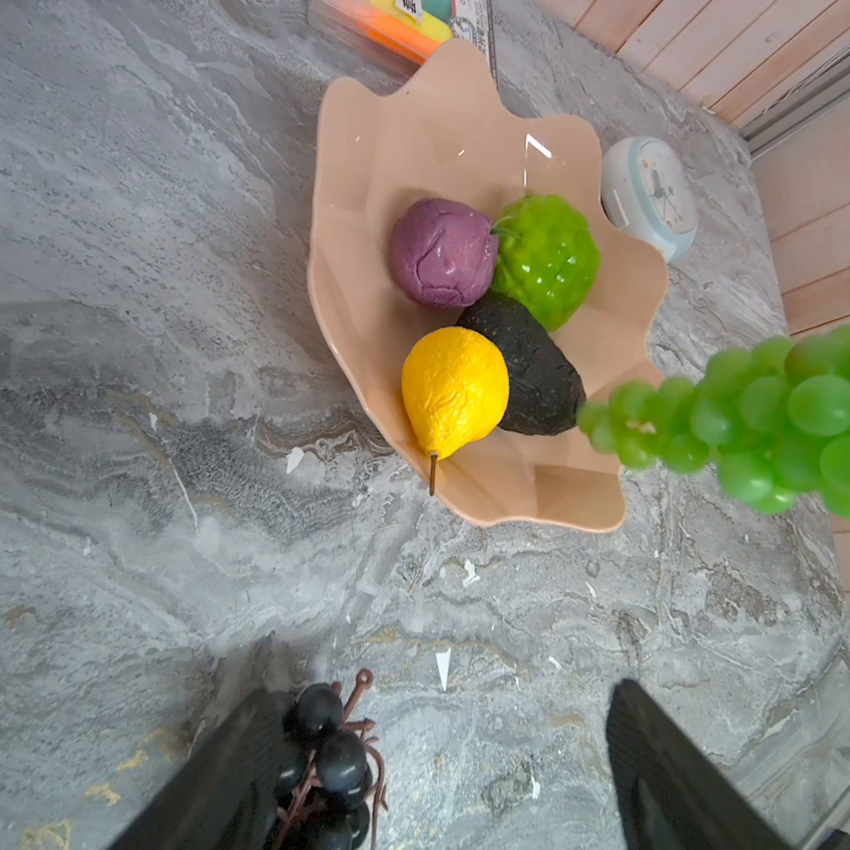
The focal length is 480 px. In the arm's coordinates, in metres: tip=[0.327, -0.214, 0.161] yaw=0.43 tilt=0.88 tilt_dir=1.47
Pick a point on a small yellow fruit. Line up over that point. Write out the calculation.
Small yellow fruit: pixel (453, 379)
Spot straight below the gripper: (265, 638)
Offset right in the image ≈ 0.054 m
Offset up in the image ≈ 0.103 m
Image right, in the arm's axes = (cos(yaw), sin(yaw)) = (cos(0.43), sin(0.43)) = (0.909, 0.417)
Image up, in the arm's axes = (-sin(yaw), cos(yaw)) = (-0.417, 0.909)
Move = offset right × image right + offset up × image up = 0.054 × (0.909, 0.417) + 0.103 × (-0.417, 0.909) = (0.006, 0.116) m
Target = tip + move = (0.327, -0.214) + (0.006, 0.116) = (0.333, -0.098) m
Distance to move = √(0.006² + 0.116²) = 0.116 m
Lined up before moving (within 0.02 m)? 0.116 ≥ 0.02, so no
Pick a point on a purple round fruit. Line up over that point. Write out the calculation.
Purple round fruit: pixel (444, 246)
Spot straight below the gripper: (265, 638)
Offset right in the image ≈ 0.056 m
Offset up in the image ≈ 0.173 m
Image right, in the arm's axes = (cos(yaw), sin(yaw)) = (cos(0.43), sin(0.43)) = (0.909, 0.417)
Image up, in the arm's axes = (-sin(yaw), cos(yaw)) = (-0.417, 0.909)
Move = offset right × image right + offset up × image up = 0.056 × (0.909, 0.417) + 0.173 × (-0.417, 0.909) = (-0.021, 0.181) m
Target = tip + move = (0.327, -0.214) + (-0.021, 0.181) = (0.306, -0.033) m
Distance to move = √((-0.021)² + 0.181²) = 0.182 m
Lined up before moving (within 0.02 m)? 0.182 ≥ 0.02, so no
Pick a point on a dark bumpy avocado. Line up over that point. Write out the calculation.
Dark bumpy avocado: pixel (543, 379)
Spot straight below the gripper: (265, 638)
Offset right in the image ≈ 0.121 m
Offset up in the image ≈ 0.122 m
Image right, in the arm's axes = (cos(yaw), sin(yaw)) = (cos(0.43), sin(0.43)) = (0.909, 0.417)
Image up, in the arm's axes = (-sin(yaw), cos(yaw)) = (-0.417, 0.909)
Move = offset right × image right + offset up × image up = 0.121 × (0.909, 0.417) + 0.122 × (-0.417, 0.909) = (0.059, 0.161) m
Target = tip + move = (0.327, -0.214) + (0.059, 0.161) = (0.386, -0.053) m
Distance to move = √(0.059² + 0.161²) = 0.171 m
Lined up before moving (within 0.02 m)? 0.171 ≥ 0.02, so no
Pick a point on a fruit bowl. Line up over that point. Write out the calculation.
Fruit bowl: pixel (435, 139)
Spot straight below the gripper: (265, 638)
Offset right in the image ≈ 0.061 m
Offset up in the image ≈ 0.250 m
Image right, in the arm's axes = (cos(yaw), sin(yaw)) = (cos(0.43), sin(0.43)) = (0.909, 0.417)
Image up, in the arm's axes = (-sin(yaw), cos(yaw)) = (-0.417, 0.909)
Move = offset right × image right + offset up × image up = 0.061 × (0.909, 0.417) + 0.250 × (-0.417, 0.909) = (-0.049, 0.253) m
Target = tip + move = (0.327, -0.214) + (-0.049, 0.253) = (0.278, 0.039) m
Distance to move = √((-0.049)² + 0.253²) = 0.258 m
Lined up before moving (within 0.02 m)? 0.258 ≥ 0.02, so no
